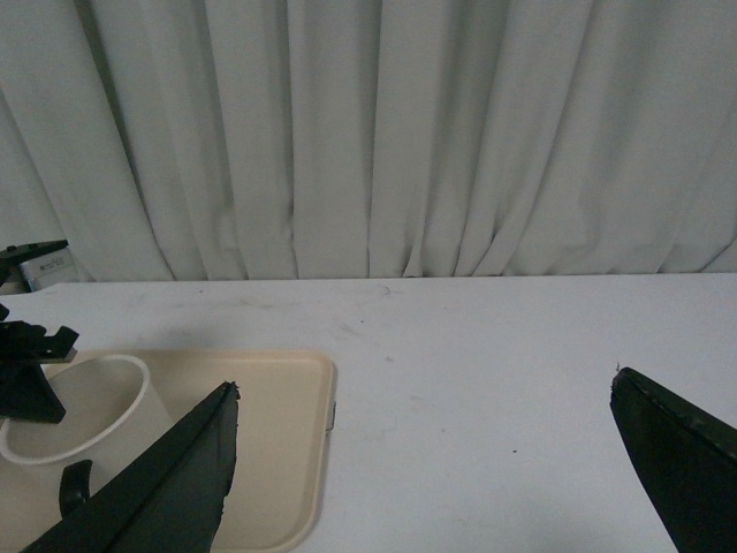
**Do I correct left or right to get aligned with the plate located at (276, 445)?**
left

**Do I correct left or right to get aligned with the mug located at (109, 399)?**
left

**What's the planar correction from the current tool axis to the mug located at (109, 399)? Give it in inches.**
left by 8.1 in / down by 7.1 in

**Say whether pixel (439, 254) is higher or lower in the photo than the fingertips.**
higher

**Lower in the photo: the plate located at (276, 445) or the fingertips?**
the plate located at (276, 445)

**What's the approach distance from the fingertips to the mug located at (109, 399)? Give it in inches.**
about 7.0 in

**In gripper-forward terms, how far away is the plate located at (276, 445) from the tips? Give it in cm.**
about 20.1 cm

